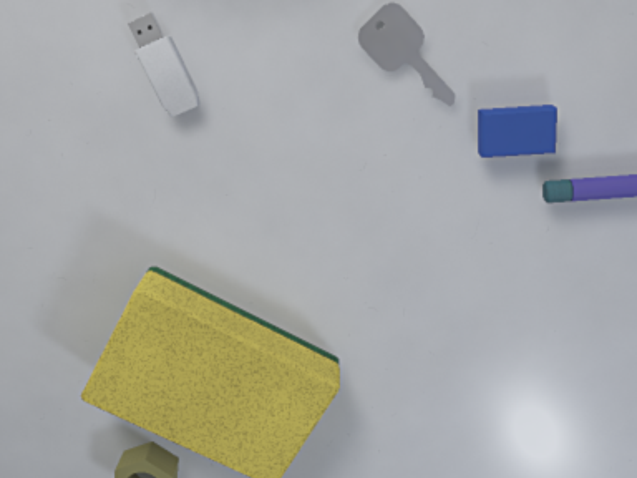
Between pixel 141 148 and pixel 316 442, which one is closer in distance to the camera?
pixel 141 148

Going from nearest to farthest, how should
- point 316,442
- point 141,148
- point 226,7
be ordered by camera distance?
point 226,7 → point 141,148 → point 316,442

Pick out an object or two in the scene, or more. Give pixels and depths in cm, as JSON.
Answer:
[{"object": "key", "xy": [400, 47], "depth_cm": 31.7}, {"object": "USB stick", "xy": [163, 65], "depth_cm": 31.9}, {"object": "sponge", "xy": [213, 377], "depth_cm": 35.1}, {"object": "block", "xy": [516, 130], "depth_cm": 32.1}]

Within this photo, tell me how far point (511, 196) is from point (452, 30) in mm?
87

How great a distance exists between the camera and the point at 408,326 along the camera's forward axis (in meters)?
0.371

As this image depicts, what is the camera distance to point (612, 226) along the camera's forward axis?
1.143ft

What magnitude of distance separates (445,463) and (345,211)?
0.165m

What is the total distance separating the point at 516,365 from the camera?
378 mm

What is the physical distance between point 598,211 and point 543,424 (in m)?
0.128

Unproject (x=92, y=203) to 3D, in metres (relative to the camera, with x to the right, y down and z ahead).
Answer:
(-0.114, -0.018, 0.351)

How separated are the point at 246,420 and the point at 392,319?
9.3 centimetres

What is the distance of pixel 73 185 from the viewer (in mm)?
348

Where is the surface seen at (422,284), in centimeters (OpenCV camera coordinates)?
(5.5, 2.4, 36.2)

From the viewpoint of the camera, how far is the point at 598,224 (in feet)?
1.142

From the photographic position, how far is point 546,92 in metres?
0.326

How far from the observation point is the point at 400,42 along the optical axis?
1.039ft

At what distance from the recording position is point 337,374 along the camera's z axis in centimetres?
36.1
